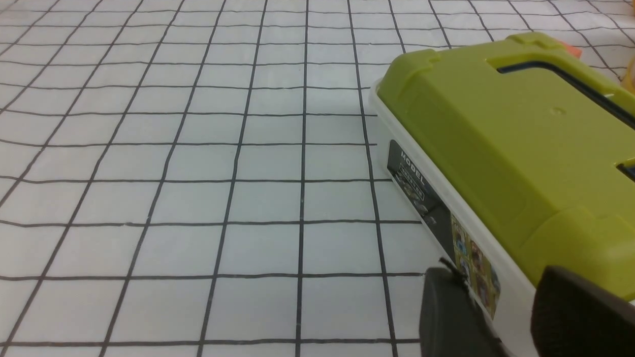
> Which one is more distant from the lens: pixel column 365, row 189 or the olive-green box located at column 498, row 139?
Pixel column 365, row 189
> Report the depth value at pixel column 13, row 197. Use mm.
342 millimeters
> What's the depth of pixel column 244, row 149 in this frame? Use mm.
390 millimeters
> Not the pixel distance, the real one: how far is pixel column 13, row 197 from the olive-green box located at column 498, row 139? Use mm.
337 millimeters
